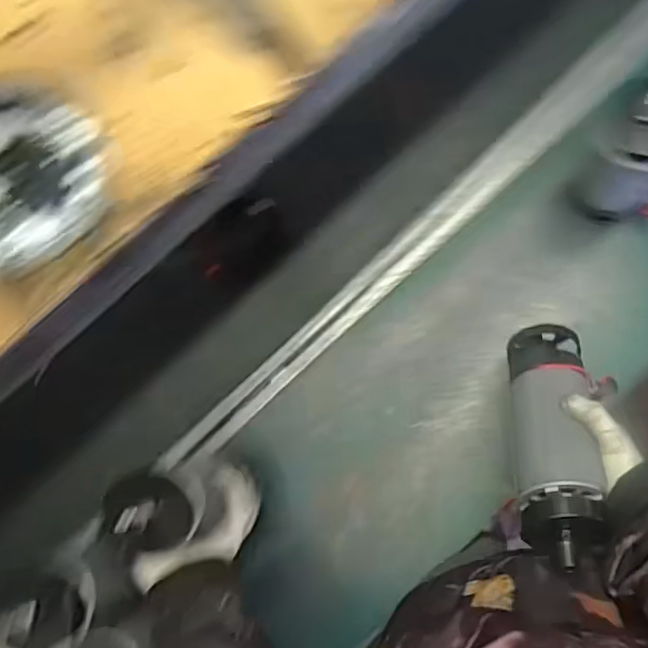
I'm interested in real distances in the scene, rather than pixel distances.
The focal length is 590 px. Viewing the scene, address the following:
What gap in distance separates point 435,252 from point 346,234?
0.14m

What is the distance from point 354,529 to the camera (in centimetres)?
72.2

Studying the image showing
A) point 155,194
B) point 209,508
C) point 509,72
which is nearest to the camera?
point 155,194

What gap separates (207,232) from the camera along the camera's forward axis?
0.78 metres

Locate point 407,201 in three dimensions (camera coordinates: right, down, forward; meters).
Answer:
(0.127, -0.172, 0.833)

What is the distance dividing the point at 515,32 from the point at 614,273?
341 mm

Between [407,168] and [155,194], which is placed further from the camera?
[407,168]

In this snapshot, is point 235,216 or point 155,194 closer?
point 155,194

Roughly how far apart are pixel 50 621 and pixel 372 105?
0.66m

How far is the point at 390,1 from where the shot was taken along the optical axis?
1.343 feet

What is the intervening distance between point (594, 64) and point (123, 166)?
2.148 ft

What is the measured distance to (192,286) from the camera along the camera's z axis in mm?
816

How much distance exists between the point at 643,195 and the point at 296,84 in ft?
1.67

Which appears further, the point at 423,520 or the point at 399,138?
the point at 399,138

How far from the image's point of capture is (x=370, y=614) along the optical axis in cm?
69.1

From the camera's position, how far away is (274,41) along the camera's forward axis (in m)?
0.39

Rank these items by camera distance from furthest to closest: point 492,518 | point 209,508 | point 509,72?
point 509,72 > point 492,518 > point 209,508

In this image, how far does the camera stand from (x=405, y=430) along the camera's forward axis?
0.74 meters

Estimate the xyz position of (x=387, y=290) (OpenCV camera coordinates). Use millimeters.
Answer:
(90, -42, 758)

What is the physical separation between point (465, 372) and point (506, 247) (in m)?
0.17

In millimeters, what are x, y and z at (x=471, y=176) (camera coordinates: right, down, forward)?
(203, -195, 766)

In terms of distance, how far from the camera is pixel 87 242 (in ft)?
1.29

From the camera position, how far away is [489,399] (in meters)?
0.73
